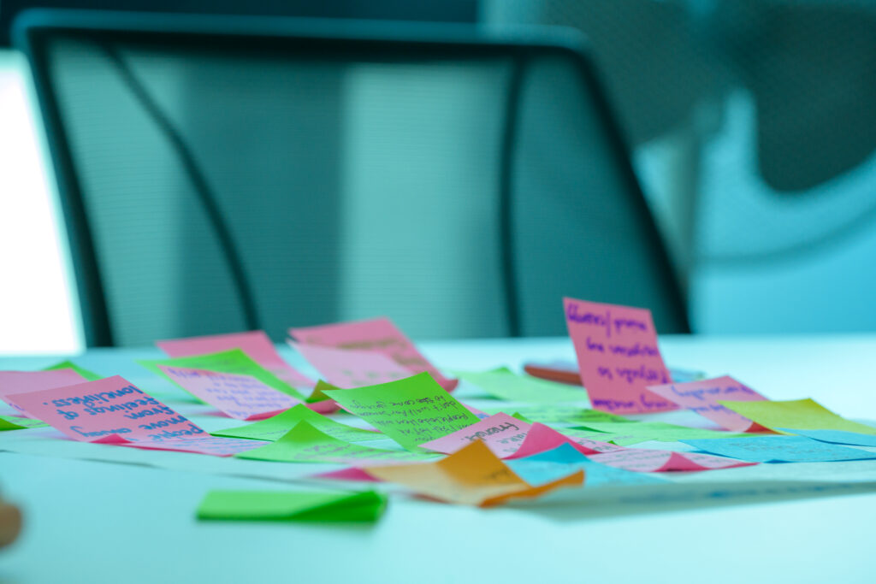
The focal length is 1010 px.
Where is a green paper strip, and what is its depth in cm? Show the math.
Pixel: (292, 506)
Endpoints: (198, 506), (385, 506)
Apparent size = 385 - 198 = 187 px
Actual size: about 6.3 cm
Distance from the camera = focal length * actual size / apparent size = 1010 * 6.3 / 187 = 34.0 cm
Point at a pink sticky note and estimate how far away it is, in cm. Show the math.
Pixel: (107, 412)
Endpoints: (10, 398), (205, 433)
Apparent size = sqrt((205 - 10)^2 + (433 - 398)^2) = 198 px
Actual size: about 9.0 cm
Distance from the camera = focal length * actual size / apparent size = 1010 * 9.0 / 198 = 45.9 cm
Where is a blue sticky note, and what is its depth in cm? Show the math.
Pixel: (570, 465)
Endpoints: (505, 462), (664, 480)
Apparent size = sqrt((664 - 505)^2 + (480 - 462)^2) = 160 px
Actual size: about 6.0 cm
Distance from the camera = focal length * actual size / apparent size = 1010 * 6.0 / 160 = 37.9 cm
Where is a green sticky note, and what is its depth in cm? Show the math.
Pixel: (324, 449)
Endpoints: (234, 454), (435, 457)
Apparent size = sqrt((435 - 234)^2 + (457 - 454)^2) = 201 px
Actual size: about 8.3 cm
Distance from the camera = focal length * actual size / apparent size = 1010 * 8.3 / 201 = 41.7 cm
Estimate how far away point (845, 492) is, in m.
0.393
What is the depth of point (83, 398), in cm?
46.7
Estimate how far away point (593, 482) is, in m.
0.365
